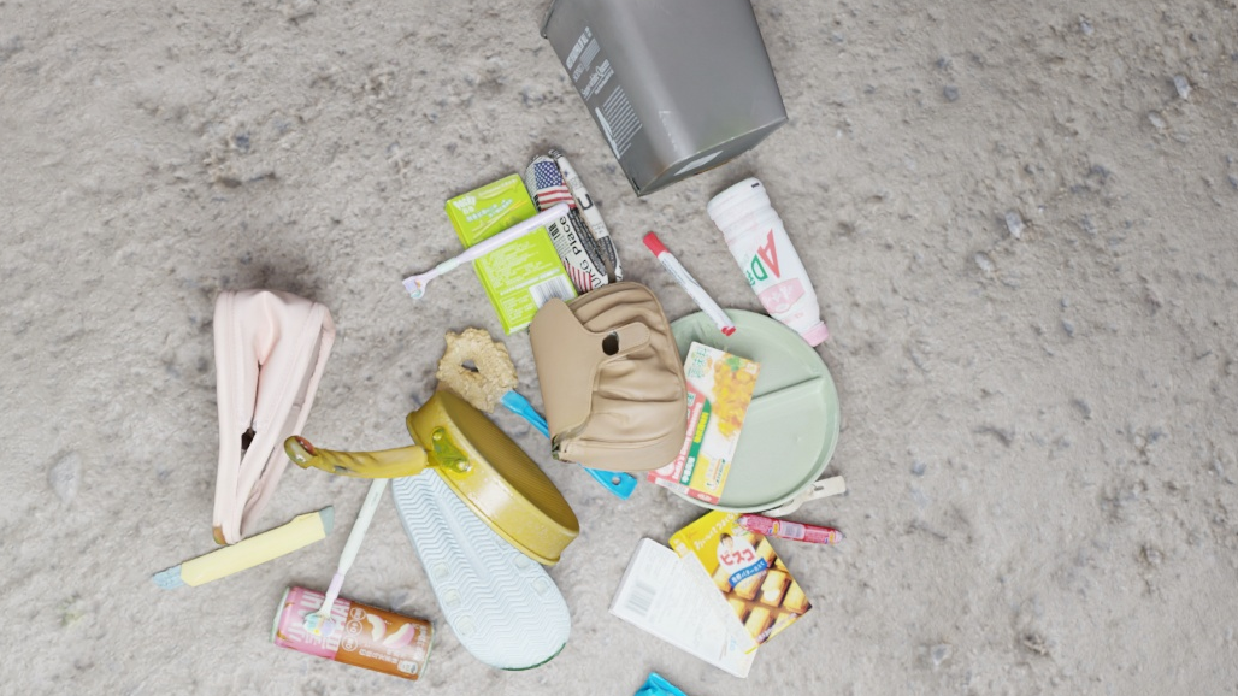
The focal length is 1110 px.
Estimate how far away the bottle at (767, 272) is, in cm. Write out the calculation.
Edges: (729, 186), (814, 346)
Physical span parallel to the image plane ≈ 20.1 cm
Apparent span = sqrt((814 - 729)^2 + (346 - 186)^2) = 181 px
Depth = focal length * physical span / apparent span = 1110 * 20.1 / 181 = 123.3 cm
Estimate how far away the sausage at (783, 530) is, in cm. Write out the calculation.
Edges: (737, 520), (841, 539)
Physical span parallel to the image plane ≈ 11.2 cm
Apparent span = sqrt((841 - 737)^2 + (539 - 520)^2) = 106 px
Depth = focal length * physical span / apparent span = 1110 * 11.2 / 106 = 117.3 cm
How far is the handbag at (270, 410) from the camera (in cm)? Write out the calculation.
Edges: (241, 290), (241, 539)
Physical span parallel to the image plane ≈ 22.8 cm
Apparent span = 539 - 290 = 249 px
Depth = focal length * physical span / apparent span = 1110 * 22.8 / 249 = 101.6 cm
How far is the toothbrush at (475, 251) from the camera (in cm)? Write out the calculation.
Edges: (407, 291), (569, 211)
Physical span parallel to the image plane ≈ 18.7 cm
Apparent span = sqrt((569 - 407)^2 + (291 - 211)^2) = 181 px
Depth = focal length * physical span / apparent span = 1110 * 18.7 / 181 = 114.7 cm
